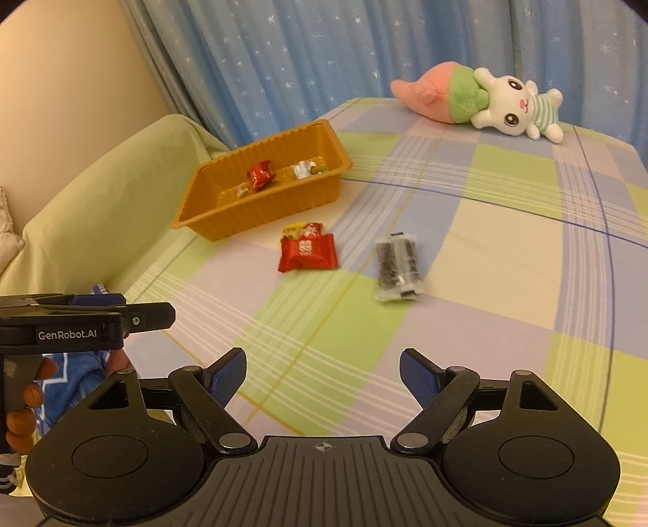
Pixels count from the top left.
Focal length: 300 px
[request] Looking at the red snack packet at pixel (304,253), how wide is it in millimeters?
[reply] Around 36 millimeters.
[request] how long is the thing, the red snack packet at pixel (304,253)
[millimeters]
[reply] Around 63 millimeters.
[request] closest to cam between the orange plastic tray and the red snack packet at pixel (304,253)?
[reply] The red snack packet.
